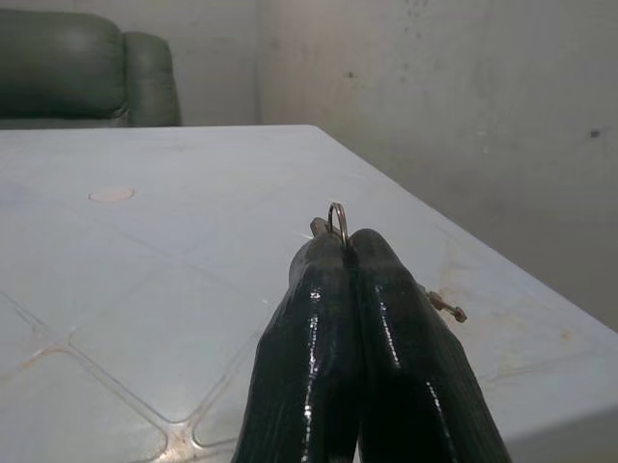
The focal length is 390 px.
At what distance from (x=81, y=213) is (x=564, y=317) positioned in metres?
0.459

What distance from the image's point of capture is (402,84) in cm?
75.0

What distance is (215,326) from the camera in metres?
0.266

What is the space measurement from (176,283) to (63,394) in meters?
0.112

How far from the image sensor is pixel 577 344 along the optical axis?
25.9cm

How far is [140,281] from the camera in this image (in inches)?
12.17

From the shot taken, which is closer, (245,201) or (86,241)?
(86,241)

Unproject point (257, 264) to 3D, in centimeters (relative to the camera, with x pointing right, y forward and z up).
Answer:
(-4.4, 33.9, -3.3)

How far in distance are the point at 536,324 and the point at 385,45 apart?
2.172 feet

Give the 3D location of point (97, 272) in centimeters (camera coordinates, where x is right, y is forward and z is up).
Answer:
(-17.2, 31.8, -3.8)

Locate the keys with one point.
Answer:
(336, 219)

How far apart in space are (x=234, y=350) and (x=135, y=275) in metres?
0.123

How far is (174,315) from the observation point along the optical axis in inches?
10.73

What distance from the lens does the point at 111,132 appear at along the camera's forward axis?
2.889ft

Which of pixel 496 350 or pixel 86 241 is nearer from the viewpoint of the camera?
pixel 496 350

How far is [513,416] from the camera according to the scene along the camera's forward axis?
0.679 ft

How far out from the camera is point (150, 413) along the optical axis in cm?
20.2

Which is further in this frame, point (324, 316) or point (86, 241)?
point (86, 241)
